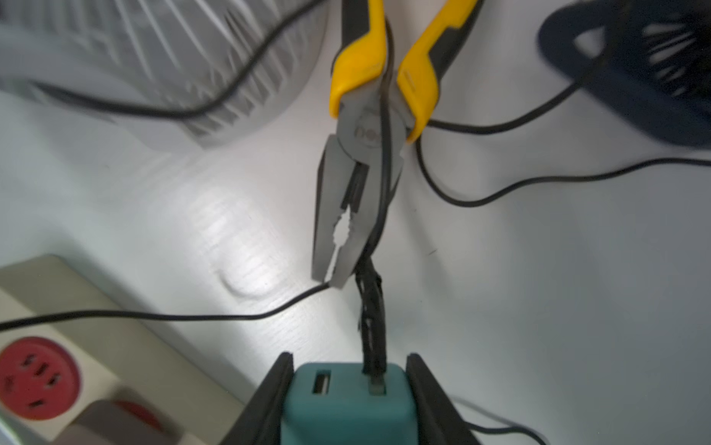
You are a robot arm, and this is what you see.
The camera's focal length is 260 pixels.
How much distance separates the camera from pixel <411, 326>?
0.149 m
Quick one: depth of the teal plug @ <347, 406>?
0.069 m
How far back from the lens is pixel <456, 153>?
0.136 m
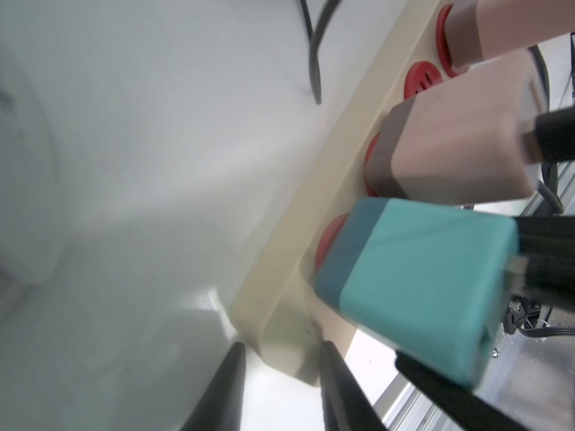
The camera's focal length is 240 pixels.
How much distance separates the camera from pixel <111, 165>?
0.081 m
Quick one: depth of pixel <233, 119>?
0.101 m
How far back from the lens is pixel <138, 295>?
0.088 m
